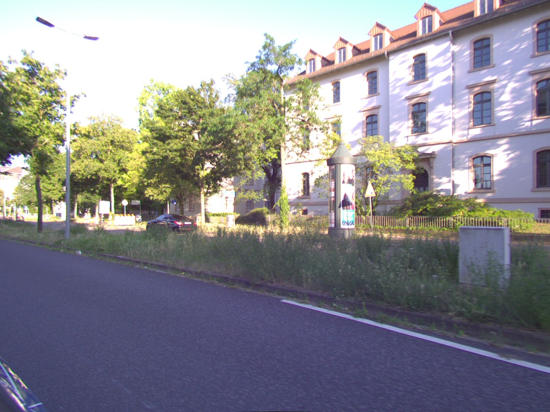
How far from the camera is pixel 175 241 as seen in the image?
35.9 ft

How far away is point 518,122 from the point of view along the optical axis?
2102 centimetres

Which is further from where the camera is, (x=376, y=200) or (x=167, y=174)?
(x=167, y=174)

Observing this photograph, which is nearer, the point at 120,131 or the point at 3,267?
the point at 3,267

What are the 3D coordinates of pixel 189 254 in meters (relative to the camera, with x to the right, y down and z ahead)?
(-2.22, 1.23, 8.93)

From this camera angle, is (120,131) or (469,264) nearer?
(469,264)

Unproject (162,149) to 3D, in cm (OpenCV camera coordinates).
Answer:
(-892, -438, 2735)

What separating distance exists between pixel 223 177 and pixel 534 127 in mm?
21395

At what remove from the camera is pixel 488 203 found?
2192 cm

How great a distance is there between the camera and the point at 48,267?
8.79 metres

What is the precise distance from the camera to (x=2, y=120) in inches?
708

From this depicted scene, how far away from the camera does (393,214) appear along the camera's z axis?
856 inches

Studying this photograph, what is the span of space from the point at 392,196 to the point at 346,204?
28.5 feet

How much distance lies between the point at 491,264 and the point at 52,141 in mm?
20115

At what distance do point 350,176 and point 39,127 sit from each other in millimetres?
16700

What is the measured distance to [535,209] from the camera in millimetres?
20286

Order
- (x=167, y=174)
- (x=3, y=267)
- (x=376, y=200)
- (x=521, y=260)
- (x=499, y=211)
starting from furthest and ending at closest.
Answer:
1. (x=167, y=174)
2. (x=376, y=200)
3. (x=499, y=211)
4. (x=3, y=267)
5. (x=521, y=260)

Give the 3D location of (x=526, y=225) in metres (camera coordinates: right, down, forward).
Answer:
(12.74, 0.97, 17.19)

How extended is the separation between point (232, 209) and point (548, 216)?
1384 inches

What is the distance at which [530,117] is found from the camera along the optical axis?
20566mm

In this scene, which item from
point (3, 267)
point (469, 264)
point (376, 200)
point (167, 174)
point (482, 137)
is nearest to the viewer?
point (469, 264)

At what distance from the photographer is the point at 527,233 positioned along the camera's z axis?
1623cm

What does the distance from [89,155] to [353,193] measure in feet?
132
